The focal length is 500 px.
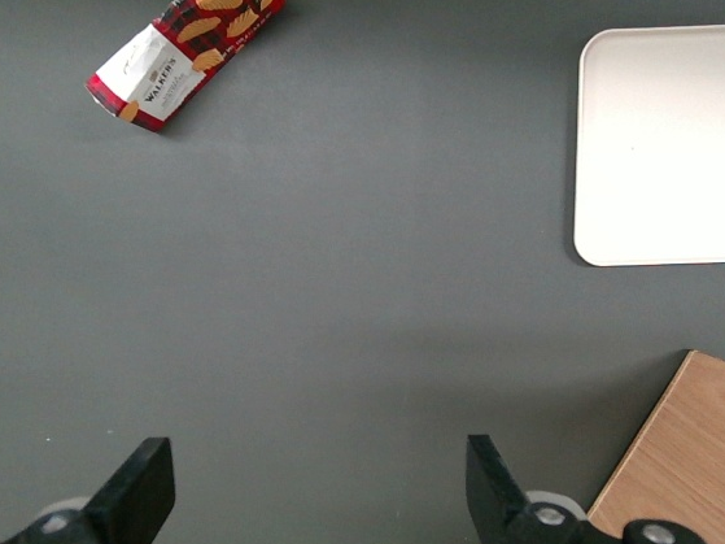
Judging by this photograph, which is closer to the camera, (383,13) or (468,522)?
(383,13)

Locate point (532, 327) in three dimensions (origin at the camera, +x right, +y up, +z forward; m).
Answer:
(0.209, -0.069, 0.623)

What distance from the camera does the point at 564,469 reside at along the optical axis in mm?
648

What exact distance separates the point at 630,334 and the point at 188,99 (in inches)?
23.72

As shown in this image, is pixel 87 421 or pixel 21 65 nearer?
pixel 21 65

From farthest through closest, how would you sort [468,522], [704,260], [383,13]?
[468,522] > [704,260] > [383,13]

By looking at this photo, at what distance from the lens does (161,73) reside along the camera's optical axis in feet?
1.66

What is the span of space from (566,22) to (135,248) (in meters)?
0.57

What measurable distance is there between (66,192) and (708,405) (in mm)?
780

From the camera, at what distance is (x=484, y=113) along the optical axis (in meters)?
0.59

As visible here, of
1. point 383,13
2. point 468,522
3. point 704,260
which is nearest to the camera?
point 383,13

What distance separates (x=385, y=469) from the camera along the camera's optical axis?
2.124 feet

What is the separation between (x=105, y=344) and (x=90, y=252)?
11.7cm

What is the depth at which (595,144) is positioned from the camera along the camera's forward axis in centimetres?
59.2

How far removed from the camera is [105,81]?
1.570ft

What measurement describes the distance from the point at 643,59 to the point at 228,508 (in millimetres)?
749

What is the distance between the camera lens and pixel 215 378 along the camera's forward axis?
2.065 ft

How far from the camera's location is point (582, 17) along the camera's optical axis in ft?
1.88

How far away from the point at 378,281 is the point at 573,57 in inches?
13.41

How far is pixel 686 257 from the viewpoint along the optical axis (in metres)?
0.61

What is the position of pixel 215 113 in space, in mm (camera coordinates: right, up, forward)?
(-172, 185, 586)

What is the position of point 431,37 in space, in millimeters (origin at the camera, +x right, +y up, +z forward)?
(78, 267, 576)
